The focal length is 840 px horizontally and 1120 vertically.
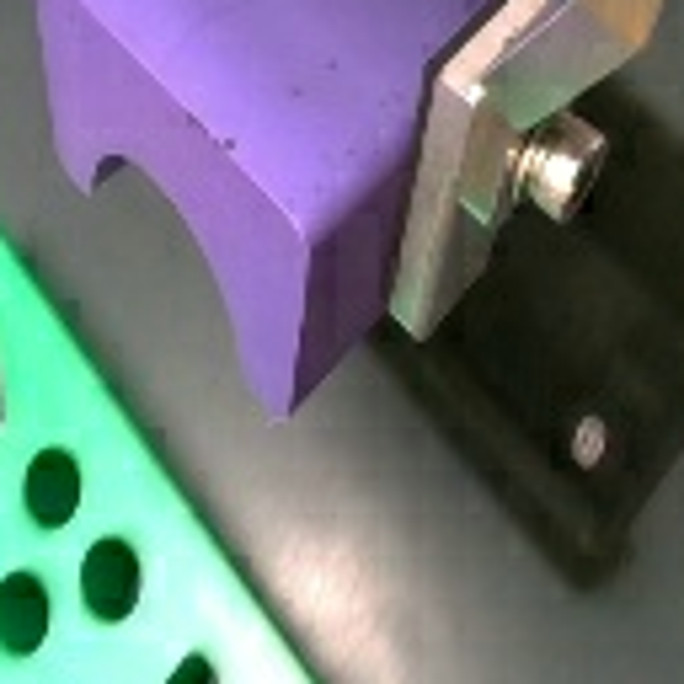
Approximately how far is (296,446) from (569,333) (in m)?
0.102

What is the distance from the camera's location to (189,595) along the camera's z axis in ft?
0.846

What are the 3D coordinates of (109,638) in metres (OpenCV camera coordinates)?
(-0.073, 0.070, 0.257)

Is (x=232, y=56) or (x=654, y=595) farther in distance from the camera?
(x=654, y=595)

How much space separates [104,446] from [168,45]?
0.165m

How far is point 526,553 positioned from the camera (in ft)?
0.985

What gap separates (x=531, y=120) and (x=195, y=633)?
0.181m

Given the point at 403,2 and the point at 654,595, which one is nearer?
the point at 403,2

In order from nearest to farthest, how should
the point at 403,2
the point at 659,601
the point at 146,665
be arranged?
the point at 403,2 → the point at 146,665 → the point at 659,601

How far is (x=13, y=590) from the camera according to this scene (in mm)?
275

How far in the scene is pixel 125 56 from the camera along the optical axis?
0.126m

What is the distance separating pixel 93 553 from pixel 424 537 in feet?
0.380

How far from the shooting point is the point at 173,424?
1.058ft

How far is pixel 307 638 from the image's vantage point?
0.301 meters

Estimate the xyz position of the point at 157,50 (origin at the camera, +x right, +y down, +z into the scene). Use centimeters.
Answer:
(-2.8, -3.4, 12.5)

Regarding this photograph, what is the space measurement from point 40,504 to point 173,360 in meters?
0.070

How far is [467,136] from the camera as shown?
0.377 feet

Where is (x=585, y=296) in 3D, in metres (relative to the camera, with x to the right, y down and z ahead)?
(0.086, -0.012, 0.311)

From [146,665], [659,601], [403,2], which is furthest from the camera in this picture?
[659,601]

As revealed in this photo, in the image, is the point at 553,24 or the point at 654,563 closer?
the point at 553,24

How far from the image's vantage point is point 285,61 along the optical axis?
12.6 centimetres

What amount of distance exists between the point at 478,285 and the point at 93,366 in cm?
14.4

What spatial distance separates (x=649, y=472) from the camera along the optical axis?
0.965 ft
